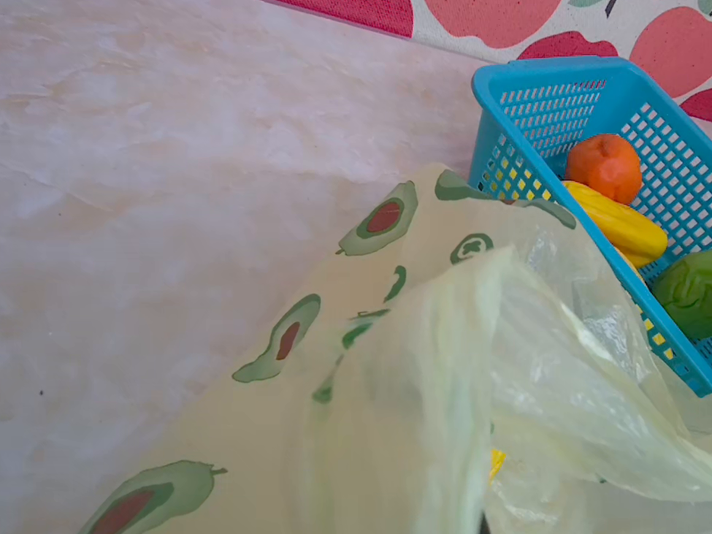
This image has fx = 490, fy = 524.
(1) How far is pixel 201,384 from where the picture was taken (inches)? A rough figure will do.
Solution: ~11 inches
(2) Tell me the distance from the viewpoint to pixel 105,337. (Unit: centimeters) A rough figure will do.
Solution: ~29 centimeters
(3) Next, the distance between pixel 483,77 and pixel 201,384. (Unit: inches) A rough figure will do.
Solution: ~10 inches
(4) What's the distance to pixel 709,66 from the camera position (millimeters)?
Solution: ~669 millimeters
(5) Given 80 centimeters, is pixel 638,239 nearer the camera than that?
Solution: Yes
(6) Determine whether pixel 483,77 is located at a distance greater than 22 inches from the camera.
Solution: No
